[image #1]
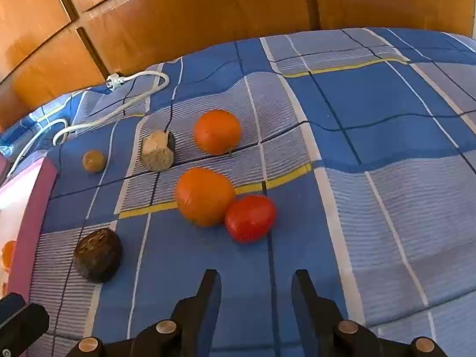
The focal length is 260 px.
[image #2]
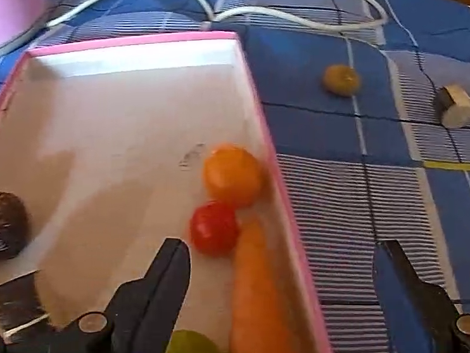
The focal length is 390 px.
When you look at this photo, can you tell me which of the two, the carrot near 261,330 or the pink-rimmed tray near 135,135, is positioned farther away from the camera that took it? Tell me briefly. The pink-rimmed tray.
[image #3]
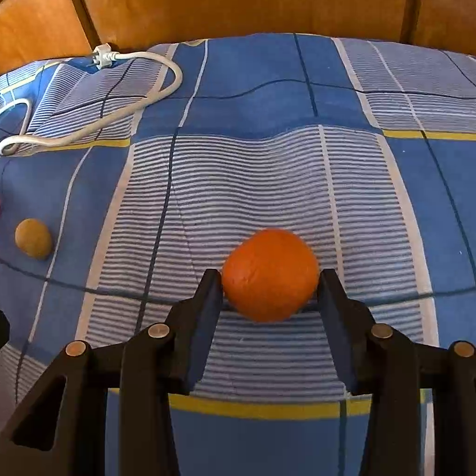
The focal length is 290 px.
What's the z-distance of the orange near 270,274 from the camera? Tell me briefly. Depth: 3.8 in.
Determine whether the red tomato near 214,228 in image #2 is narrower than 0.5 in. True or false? false
